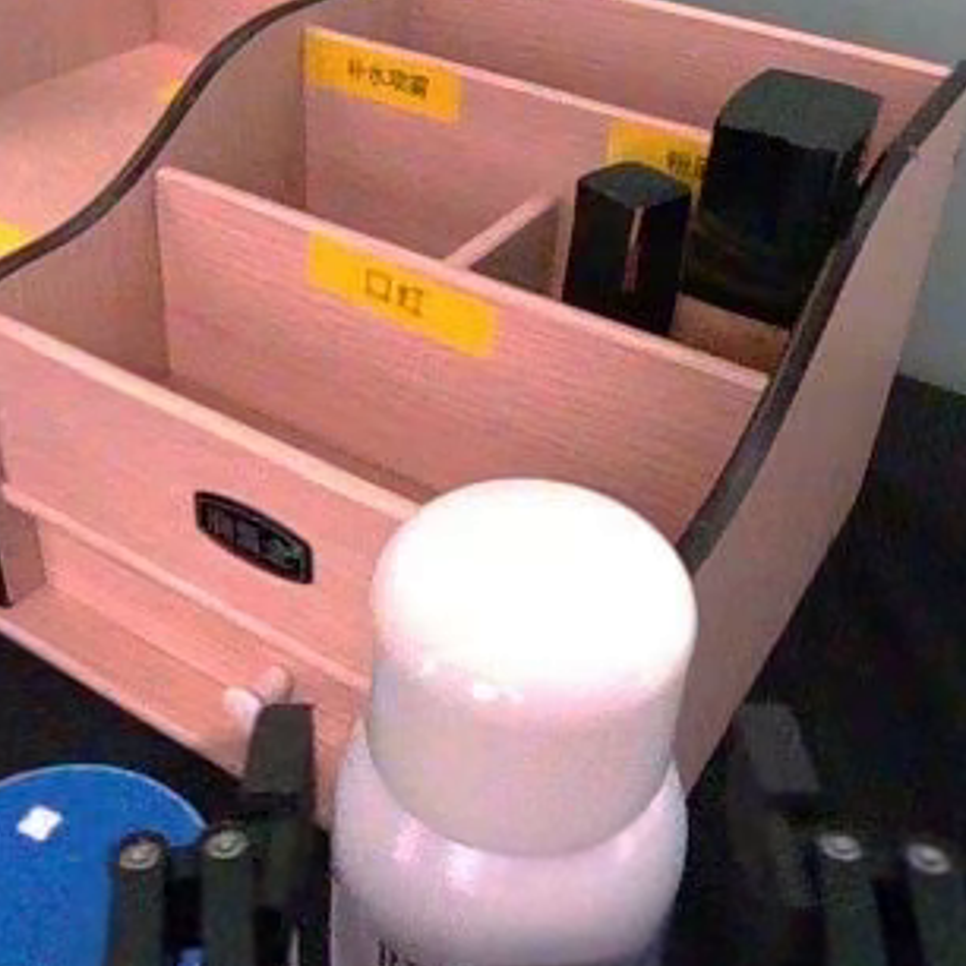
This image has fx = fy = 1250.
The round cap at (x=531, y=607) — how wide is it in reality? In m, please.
0.031 m.
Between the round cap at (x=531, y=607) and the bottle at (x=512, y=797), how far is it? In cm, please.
2.0 cm.
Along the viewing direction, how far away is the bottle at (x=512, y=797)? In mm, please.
127 mm.
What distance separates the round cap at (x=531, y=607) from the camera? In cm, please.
12.6 cm.
